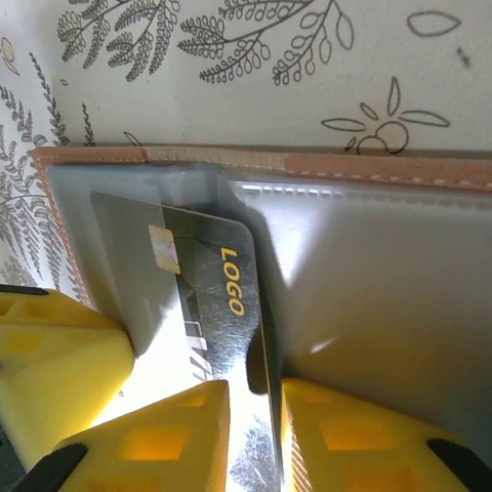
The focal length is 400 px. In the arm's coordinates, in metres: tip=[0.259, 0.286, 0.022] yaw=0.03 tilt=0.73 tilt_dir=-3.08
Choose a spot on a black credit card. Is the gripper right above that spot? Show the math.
Black credit card: pixel (211, 288)
Where the gripper would land: (259, 394)
Offset right in the picture ≈ -0.013 m
Offset up in the picture ≈ 0.025 m
Picture right, in the arm's axes = (cos(yaw), sin(yaw)) = (cos(0.03), sin(0.03)) = (1.000, 0.030)
Picture up, in the arm's axes = (-sin(yaw), cos(yaw)) = (-0.030, 1.000)
Move = offset right × picture right + offset up × picture up = -0.013 × (1.000, 0.030) + 0.025 × (-0.030, 1.000) = (-0.014, 0.025) m
Goal = tip + move = (0.259, 0.286) + (-0.014, 0.025) = (0.245, 0.311) m
Distance to move = √((-0.014)² + 0.025²) = 0.029 m
Lined up (within 0.02 m)? 0.029 ≥ 0.02, so no
